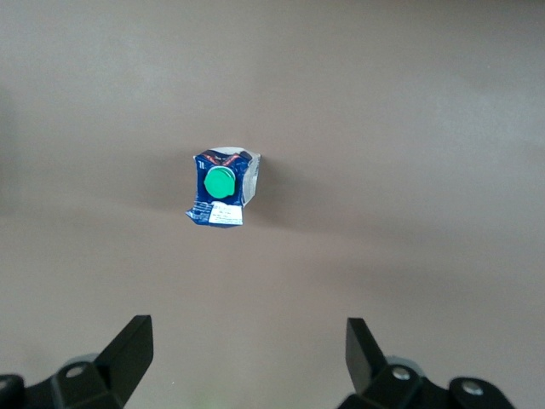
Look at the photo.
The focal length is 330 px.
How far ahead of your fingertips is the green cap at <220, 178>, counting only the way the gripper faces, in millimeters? 207 mm
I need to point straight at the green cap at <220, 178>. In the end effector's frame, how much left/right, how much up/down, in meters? left 0.047 m, up 0.066 m
